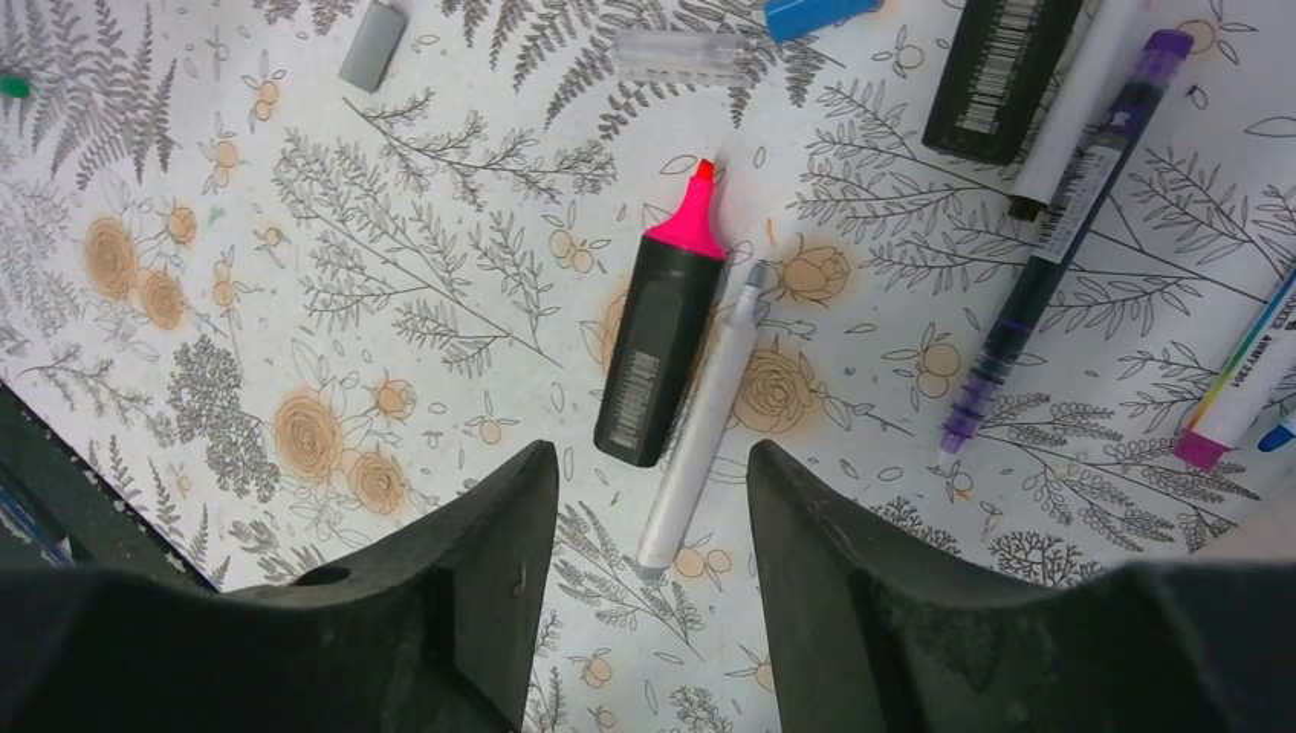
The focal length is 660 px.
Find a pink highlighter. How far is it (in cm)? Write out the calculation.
Pixel: (682, 255)
Edges: (628, 461), (705, 161)
Size in the image = sqrt((705 - 628)^2 + (461 - 161)^2) = 310 px
True size: about 9.8 cm
Depth = focal length * true size / size in the image = 660 * 9.8 / 310 = 20.9 cm
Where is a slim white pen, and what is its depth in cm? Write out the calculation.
Pixel: (735, 342)
Edges: (647, 577), (764, 264)
Size in the image = sqrt((764 - 647)^2 + (577 - 264)^2) = 334 px
True size: about 11.2 cm
Depth = focal length * true size / size in the image = 660 * 11.2 / 334 = 22.1 cm
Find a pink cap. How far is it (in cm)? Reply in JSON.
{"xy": [1198, 451], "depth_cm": 16.6}
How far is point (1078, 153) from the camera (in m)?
0.171
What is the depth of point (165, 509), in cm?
33.4
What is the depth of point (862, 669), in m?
0.066
